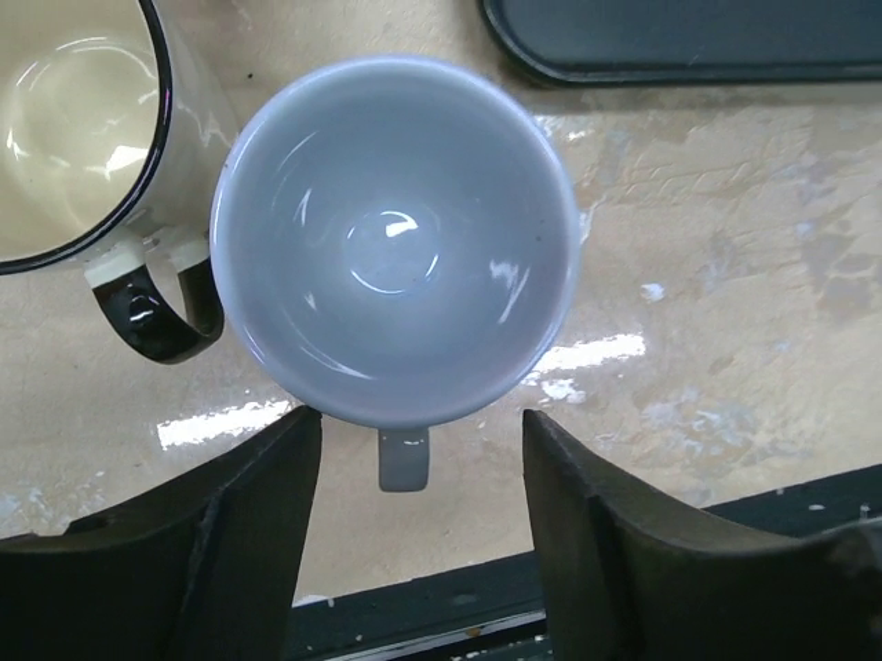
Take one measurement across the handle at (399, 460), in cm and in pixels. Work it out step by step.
Physical size ≈ 1.4 cm
Opposite edges: (379, 461), (428, 460)
Size in pixels = √((428 − 379)² + (461 − 460)²) = 49 px
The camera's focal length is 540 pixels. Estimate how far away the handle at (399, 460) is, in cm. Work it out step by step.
Distance from the camera = focal length × physical size ÷ size in pixels = 540 × 1.4 ÷ 49 = 15.4 cm
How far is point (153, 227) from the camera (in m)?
0.151
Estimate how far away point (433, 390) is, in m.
0.137
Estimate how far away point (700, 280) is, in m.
0.238
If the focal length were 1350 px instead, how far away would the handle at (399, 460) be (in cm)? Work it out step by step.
Distance from the camera = focal length × physical size ÷ size in pixels = 1350 × 1.4 ÷ 49 = 38.6 cm
